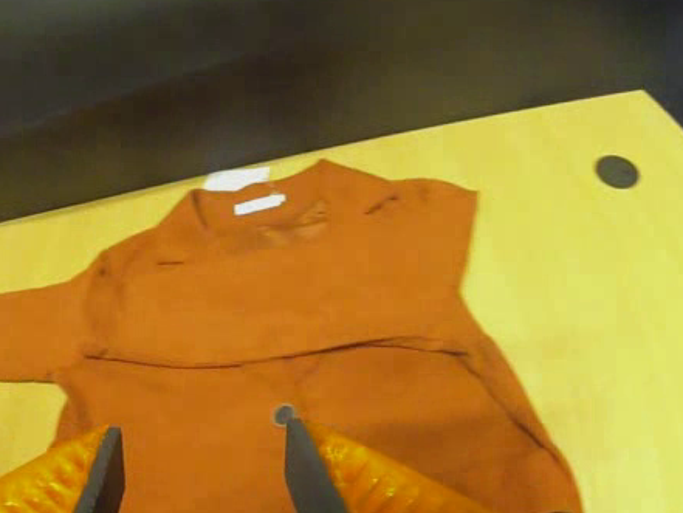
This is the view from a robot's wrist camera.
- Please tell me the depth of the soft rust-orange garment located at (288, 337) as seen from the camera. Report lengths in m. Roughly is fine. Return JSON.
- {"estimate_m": 0.44}
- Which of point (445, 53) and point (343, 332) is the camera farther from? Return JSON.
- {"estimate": "point (445, 53)"}
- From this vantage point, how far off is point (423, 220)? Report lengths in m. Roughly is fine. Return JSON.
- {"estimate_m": 0.51}
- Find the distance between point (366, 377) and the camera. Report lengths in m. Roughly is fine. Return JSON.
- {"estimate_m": 0.42}
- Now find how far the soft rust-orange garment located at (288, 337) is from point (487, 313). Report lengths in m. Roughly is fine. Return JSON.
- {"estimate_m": 0.18}
